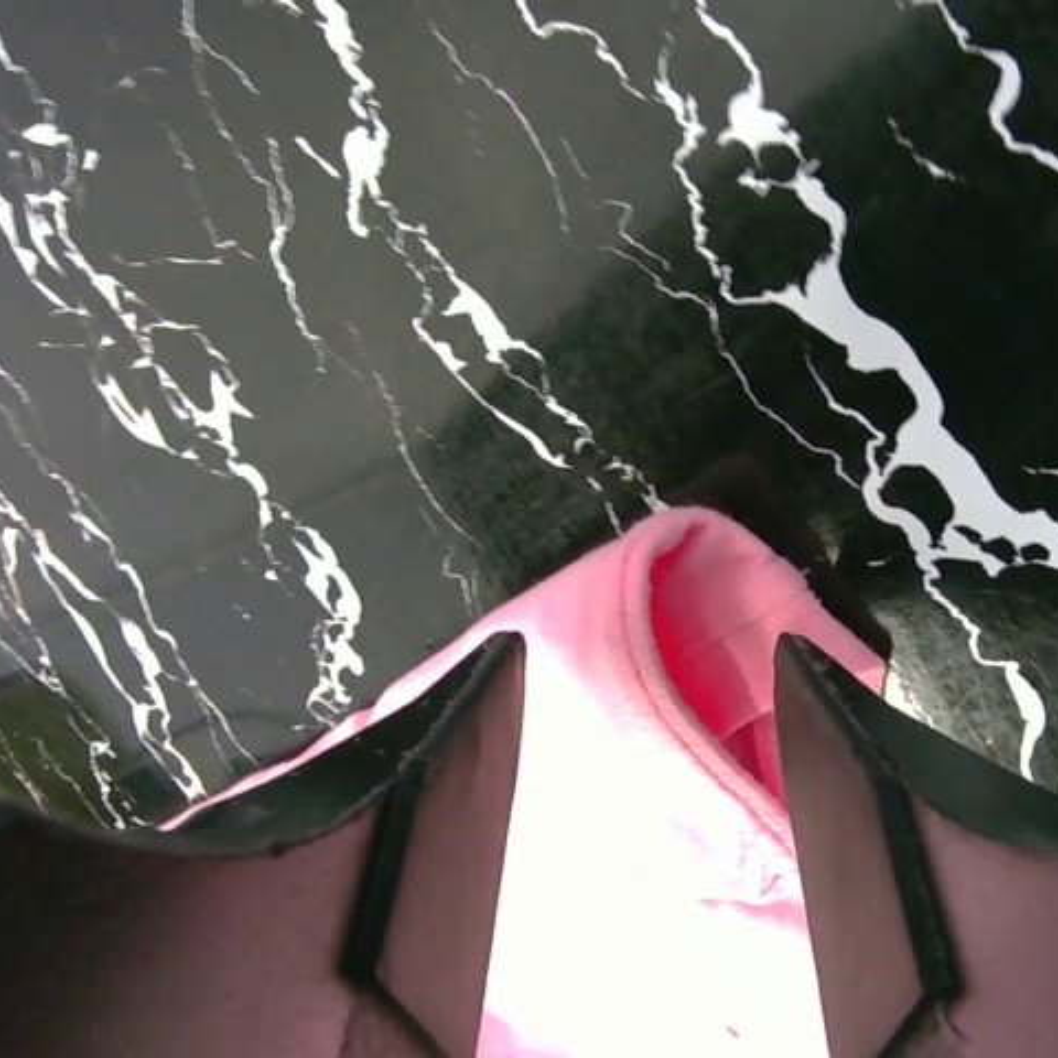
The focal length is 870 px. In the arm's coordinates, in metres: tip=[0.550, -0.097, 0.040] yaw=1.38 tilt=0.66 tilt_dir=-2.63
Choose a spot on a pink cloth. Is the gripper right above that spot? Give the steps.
Pink cloth: at (651, 935)
Where the gripper would land: (646, 650)
Gap right in the image: about -0.003 m
Gap up in the image: about -0.073 m
Image right, in the arm's axes = (cos(yaw), sin(yaw)) = (cos(1.38), sin(1.38)) = (0.190, 0.982)
Image up, in the arm's axes = (-sin(yaw), cos(yaw)) = (-0.982, 0.190)
Move = gap right * image right + gap up * image up = -0.003 * (0.190, 0.982) + (-0.073) * (-0.982, 0.190) = (0.071, -0.017) m
New position = tip + move = (0.550, -0.097) + (0.071, -0.017) = (0.621, -0.114) m
Distance to move = sqrt(0.071^2 + (-0.017)^2) = 0.073 m
Lined up (within 0.02 m)? 0.073 >= 0.02, so no
